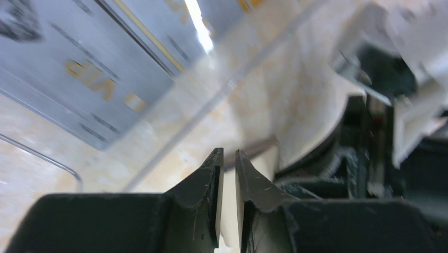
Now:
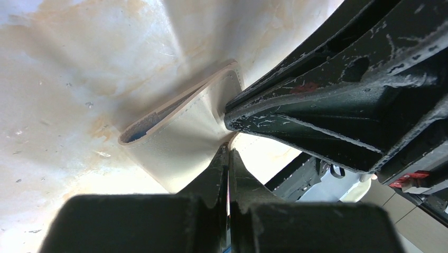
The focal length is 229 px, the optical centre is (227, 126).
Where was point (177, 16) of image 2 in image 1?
[238, 121]
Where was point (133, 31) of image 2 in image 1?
[216, 129]
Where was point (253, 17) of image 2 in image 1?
[279, 119]
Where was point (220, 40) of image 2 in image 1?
[259, 132]
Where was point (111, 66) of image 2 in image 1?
[202, 145]
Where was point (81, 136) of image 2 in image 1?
[179, 180]
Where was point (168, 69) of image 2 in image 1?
[229, 147]
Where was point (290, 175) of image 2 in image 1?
hidden
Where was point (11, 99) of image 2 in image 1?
[159, 159]
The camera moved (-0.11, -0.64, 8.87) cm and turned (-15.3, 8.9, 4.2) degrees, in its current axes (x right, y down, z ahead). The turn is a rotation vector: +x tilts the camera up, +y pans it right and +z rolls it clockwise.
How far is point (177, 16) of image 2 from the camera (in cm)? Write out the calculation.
Same point in image 1: (238, 121)
Lens distortion: small
Corrected for the turn = (238, 121) rotated by (15.3, -8.9, -4.2) degrees = (199, 58)
Disparity in y = 58 - 16 = 42 px
Pixels from centre = 58 - 126 = -68 px
Depth = (focal length × move down - pixels from centre × move ahead) / disparity = (229 × (-0.64) - (-68) × 8.87) / 42 = (-146.56 - (-603.16)) / 42 = 456.6 / 42 = 10.9 cm
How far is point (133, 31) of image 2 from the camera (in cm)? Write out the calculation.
Same point in image 1: (216, 129)
Lens distortion: small
Corrected for the turn = (216, 129) rotated by (15.3, -8.9, -4.2) degrees = (177, 68)
Disparity in x = 177 - 133 = 44 px
Pixels from centre = 177 - 227 = -50 px
Depth = (focal length × move right - pixels from centre × move ahead) / disparity = (229 × (-0.11) - (-50) × 8.87) / 44 = (-25.19 - (-443.5)) / 44 = 418.31 / 44 = 9.5 cm
